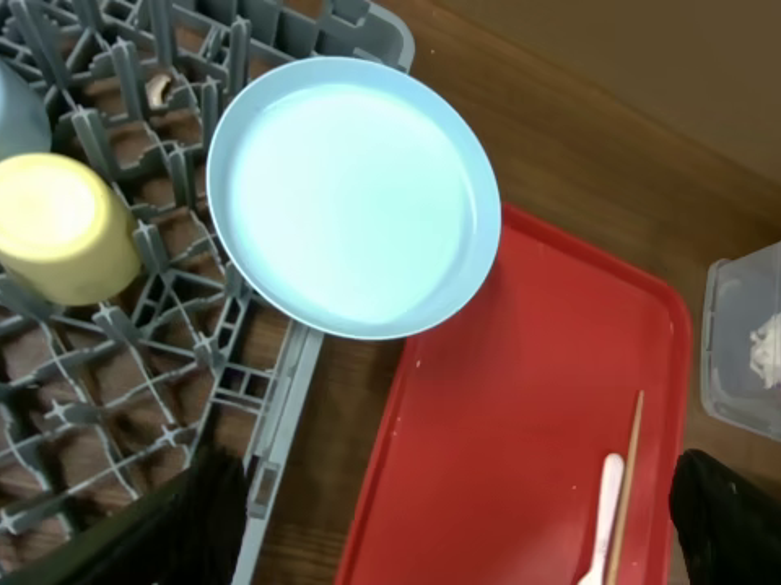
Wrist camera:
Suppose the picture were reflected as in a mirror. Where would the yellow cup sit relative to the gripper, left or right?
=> right
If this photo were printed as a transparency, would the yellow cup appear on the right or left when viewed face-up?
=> left
